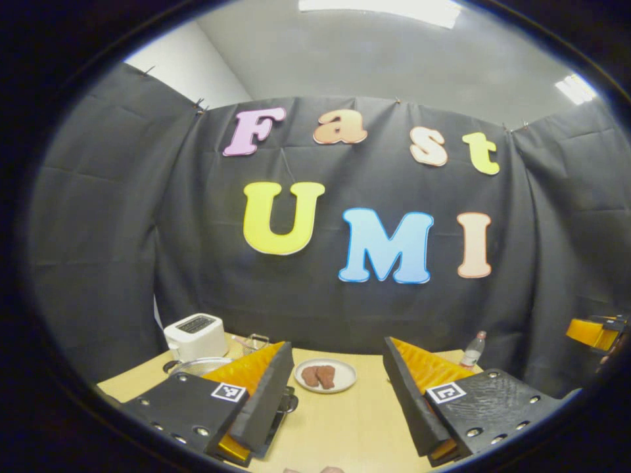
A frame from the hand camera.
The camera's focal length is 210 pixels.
[INFO] camera-to-white toaster at (194, 336) distance (inches): 20.6
[INFO] pixel (269, 288) observed depth (inches): 33.3
[INFO] real distance the white toaster at (194, 336) to pixel (160, 247) (inches): 27.1
[INFO] pixel (432, 226) range from camera (inches): 31.1
[INFO] estimated depth of pixel (459, 232) (inches): 30.3
